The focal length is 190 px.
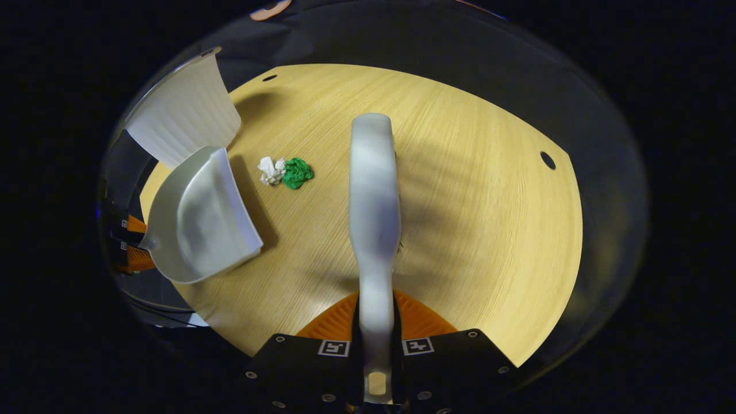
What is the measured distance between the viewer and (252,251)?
0.172 m

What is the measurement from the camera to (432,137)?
0.770 feet

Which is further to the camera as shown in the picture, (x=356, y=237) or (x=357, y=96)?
(x=357, y=96)

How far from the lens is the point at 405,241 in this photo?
187 millimetres

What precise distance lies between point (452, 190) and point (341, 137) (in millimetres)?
168

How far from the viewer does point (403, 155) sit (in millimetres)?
224

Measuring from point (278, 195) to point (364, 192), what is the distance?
144 mm

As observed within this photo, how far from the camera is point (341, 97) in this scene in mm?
273

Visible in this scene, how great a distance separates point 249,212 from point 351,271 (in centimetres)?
15.5

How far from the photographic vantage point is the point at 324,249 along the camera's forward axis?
18.8 cm

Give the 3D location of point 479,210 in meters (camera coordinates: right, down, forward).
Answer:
(0.135, -0.002, 0.196)

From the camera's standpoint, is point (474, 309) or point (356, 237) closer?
point (356, 237)

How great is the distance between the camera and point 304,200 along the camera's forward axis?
0.207m

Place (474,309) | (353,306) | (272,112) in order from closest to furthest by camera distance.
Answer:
(353,306)
(474,309)
(272,112)

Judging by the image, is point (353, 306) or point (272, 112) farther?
point (272, 112)

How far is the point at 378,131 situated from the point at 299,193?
0.130 m

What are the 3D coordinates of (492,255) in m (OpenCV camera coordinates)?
(0.145, 0.059, 0.176)

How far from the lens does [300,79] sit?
0.320 metres

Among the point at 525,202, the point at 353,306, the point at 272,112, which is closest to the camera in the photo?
the point at 353,306

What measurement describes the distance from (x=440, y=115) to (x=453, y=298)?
30.2 cm

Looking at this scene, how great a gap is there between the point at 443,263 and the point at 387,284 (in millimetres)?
98

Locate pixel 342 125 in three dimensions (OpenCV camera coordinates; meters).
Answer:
(-0.039, -0.147, 0.246)

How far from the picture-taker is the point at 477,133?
0.791 ft
